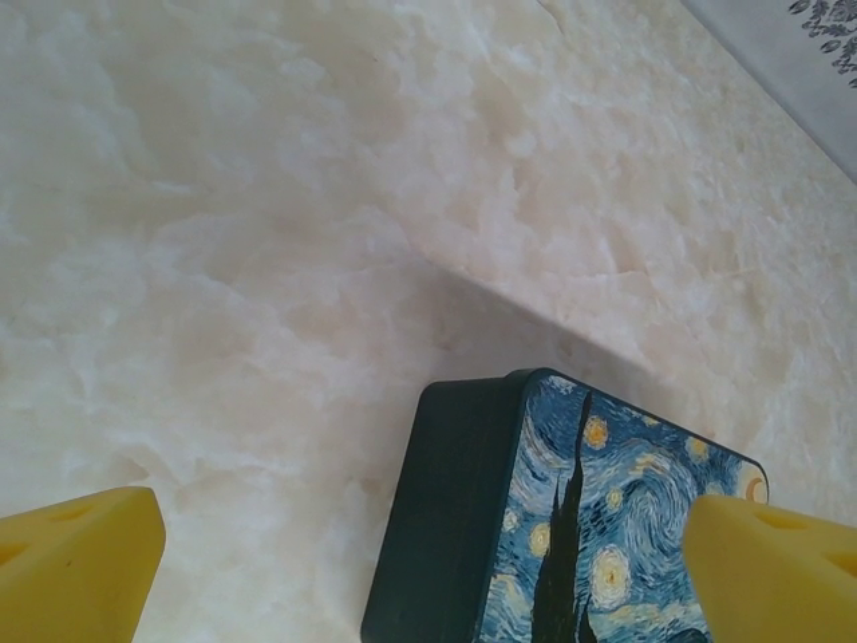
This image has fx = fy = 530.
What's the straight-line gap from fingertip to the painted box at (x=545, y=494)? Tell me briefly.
About 0.108 meters from the painted box.
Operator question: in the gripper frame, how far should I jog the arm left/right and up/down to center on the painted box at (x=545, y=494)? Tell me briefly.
Move the gripper 0.044 meters right and 0.065 meters down.
